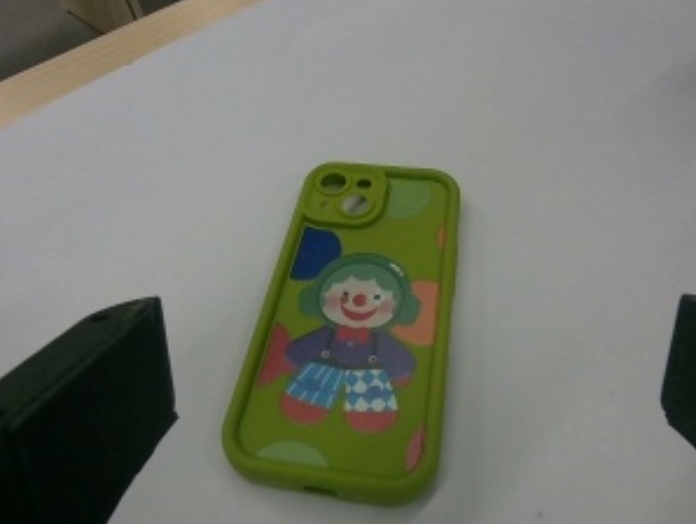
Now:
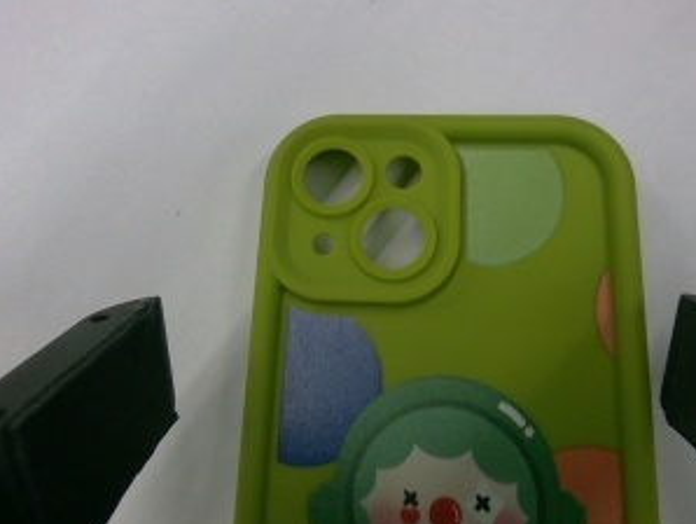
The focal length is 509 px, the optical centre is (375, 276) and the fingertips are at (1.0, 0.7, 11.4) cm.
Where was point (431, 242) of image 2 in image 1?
[370, 206]
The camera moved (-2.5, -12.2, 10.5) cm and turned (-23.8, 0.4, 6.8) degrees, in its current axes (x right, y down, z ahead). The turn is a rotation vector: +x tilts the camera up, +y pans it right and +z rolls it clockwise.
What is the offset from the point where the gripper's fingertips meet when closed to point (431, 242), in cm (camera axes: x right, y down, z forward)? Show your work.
Match in image 1: (370, 206)
Lens distortion: small
Corrected for the turn = (370, 206) rotated by (23.8, -0.4, -6.8) degrees = (342, -35)
Parallax in y = -35 − 242 = -277 px
Pixels from centre = -35 − 276 = -311 px
Depth = (focal length × move down − pixels from centre × move ahead) ÷ parallax = (509 × (-12.2) − (-311) × 10.5) ÷ (-277) = (-6209.8 − (-3265.5)) ÷ (-277) = -2944.3 ÷ (-277) = 10.6 cm
Right of the camera = (x − centre x) × depth ÷ focal length = (431 − 375) × 10.6 ÷ 509 = 1.2 cm
Down from the camera = (y − centre y) × depth ÷ focal length = (242 − 276) × 10.6 ÷ 509 = -0.7 cm
Offset = (right, down, depth) − fingertips = (1.2, -0.7, 10.6) − (1.0, 0.7, 11.4) = (0.2, -1.4, -0.8) cm
Between the fingers? maybe
